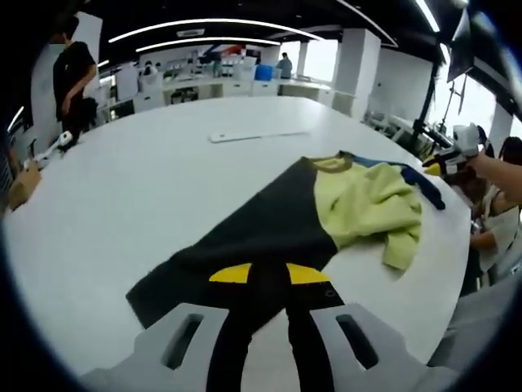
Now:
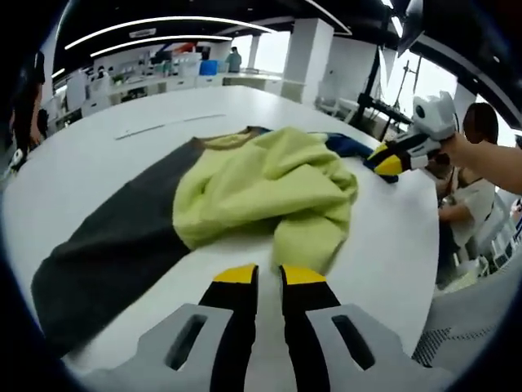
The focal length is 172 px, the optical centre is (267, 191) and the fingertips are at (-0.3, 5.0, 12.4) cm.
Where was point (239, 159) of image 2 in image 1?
[359, 188]
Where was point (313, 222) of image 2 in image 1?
[401, 236]
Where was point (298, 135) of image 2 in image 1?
[389, 171]
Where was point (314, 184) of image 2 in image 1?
[403, 210]
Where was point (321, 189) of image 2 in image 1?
[407, 214]
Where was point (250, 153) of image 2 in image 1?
[364, 184]
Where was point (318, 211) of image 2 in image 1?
[404, 229]
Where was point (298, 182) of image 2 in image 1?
[394, 208]
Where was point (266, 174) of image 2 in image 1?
[372, 199]
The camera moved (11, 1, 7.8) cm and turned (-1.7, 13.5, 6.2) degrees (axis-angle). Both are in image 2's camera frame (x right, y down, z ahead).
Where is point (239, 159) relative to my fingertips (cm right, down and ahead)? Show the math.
In image 1: (359, 188)
Lens distortion: too large to triangulate
Estimated depth ≈ 18.0 cm
Right of the camera = (x - centre x) · depth / focal length = (239 - 267) · 18.0 / 172 = -2.9 cm
Down from the camera = (y - centre y) · depth / focal length = (159 - 191) · 18.0 / 172 = -3.3 cm
From the fingertips = (right, down, depth) - fingertips = (-2.9, -3.3, 18.0) - (-0.3, 5.0, 12.4) = (-2.6, -8.3, 5.6) cm
Between the fingers? no
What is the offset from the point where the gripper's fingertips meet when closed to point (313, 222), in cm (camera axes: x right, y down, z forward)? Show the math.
In image 1: (401, 236)
Lens distortion: too large to triangulate
Estimated depth ≈ 14.8 cm
Right of the camera = (x - centre x) · depth / focal length = (313 - 267) · 14.8 / 172 = 4.0 cm
Down from the camera = (y - centre y) · depth / focal length = (222 - 191) · 14.8 / 172 = 2.7 cm
From the fingertips = (right, down, depth) - fingertips = (4.0, 2.7, 14.8) - (-0.3, 5.0, 12.4) = (4.3, -2.3, 2.4) cm
Between the fingers? no
